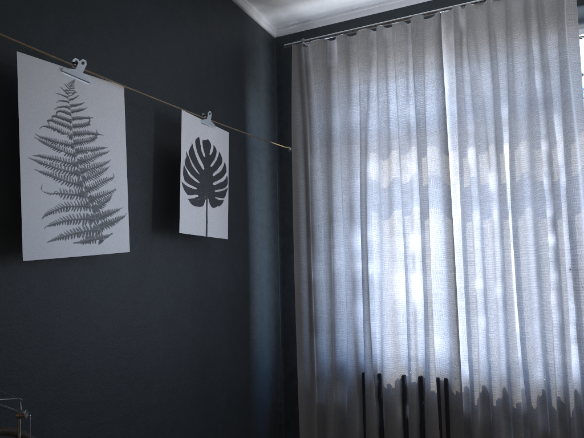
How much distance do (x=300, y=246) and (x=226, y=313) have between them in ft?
2.14

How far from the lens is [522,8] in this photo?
2.66m

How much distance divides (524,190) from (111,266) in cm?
204

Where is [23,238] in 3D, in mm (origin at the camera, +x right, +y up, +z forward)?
(-835, -34, 1570)

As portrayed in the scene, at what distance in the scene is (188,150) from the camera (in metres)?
2.35

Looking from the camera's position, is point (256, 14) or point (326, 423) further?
point (256, 14)

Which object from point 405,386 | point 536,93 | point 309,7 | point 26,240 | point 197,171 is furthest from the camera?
point 309,7

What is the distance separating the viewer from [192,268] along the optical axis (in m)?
2.51

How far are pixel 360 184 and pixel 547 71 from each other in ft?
3.67

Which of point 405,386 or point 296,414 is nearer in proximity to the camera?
point 405,386

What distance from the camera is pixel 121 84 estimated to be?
6.48 feet

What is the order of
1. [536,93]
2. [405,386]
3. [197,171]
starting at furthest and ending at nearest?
[405,386], [536,93], [197,171]

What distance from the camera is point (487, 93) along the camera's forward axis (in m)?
2.72

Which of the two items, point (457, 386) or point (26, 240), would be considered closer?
point (26, 240)

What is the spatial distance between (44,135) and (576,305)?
2418mm

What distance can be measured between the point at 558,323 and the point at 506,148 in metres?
0.92

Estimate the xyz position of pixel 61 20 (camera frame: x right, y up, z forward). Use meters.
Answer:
(-0.85, 0.76, 1.87)

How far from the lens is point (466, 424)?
8.72 feet

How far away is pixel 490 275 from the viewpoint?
262 centimetres

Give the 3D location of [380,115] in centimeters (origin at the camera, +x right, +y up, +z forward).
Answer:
(52, 65, 295)

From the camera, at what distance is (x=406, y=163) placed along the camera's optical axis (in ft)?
9.45

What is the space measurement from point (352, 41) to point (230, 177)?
1.14 m

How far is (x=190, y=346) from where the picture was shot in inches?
96.8
